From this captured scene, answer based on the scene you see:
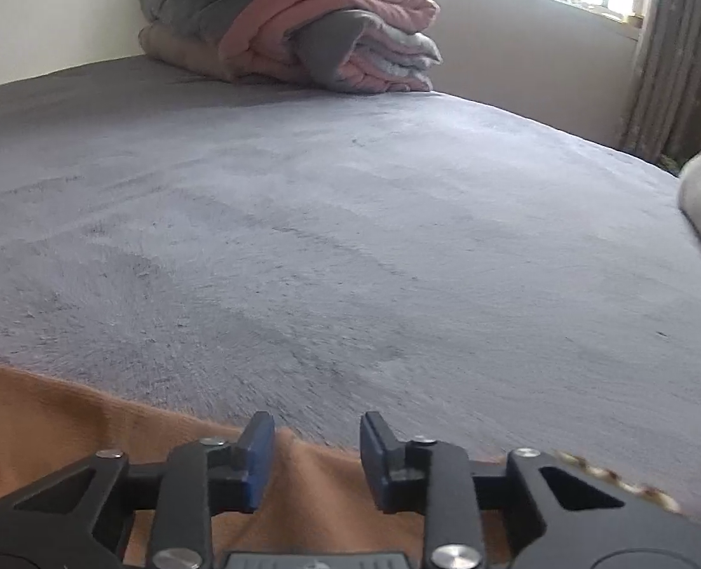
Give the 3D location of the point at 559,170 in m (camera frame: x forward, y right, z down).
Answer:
(0.720, 0.350, -0.192)

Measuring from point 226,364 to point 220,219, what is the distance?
171 millimetres

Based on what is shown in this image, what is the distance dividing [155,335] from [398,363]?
0.448 ft

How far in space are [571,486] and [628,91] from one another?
2202 millimetres

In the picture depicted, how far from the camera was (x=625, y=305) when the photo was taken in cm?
36.7

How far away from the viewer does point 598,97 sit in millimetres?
1784

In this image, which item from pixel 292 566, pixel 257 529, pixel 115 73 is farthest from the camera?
pixel 115 73

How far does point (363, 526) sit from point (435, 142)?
0.647 metres

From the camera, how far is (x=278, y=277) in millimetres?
312

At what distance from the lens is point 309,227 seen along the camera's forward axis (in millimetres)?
385

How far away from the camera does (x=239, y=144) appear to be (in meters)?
0.549

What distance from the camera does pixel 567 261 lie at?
0.419 m

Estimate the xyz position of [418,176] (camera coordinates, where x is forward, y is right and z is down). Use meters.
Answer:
(0.543, 0.081, -0.127)

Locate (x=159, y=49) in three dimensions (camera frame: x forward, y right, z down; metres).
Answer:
(1.062, -0.489, -0.629)

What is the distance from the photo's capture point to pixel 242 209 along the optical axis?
15.49 inches

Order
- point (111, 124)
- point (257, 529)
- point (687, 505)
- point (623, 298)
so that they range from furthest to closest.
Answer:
point (111, 124) > point (623, 298) > point (687, 505) > point (257, 529)

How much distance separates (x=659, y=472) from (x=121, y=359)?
303 mm

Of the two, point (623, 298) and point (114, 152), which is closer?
point (623, 298)

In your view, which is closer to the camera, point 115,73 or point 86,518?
point 86,518

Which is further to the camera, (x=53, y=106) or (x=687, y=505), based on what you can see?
(x=53, y=106)

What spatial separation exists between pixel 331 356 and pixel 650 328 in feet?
0.914

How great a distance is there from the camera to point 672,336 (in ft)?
1.098

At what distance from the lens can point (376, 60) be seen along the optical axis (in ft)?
3.143
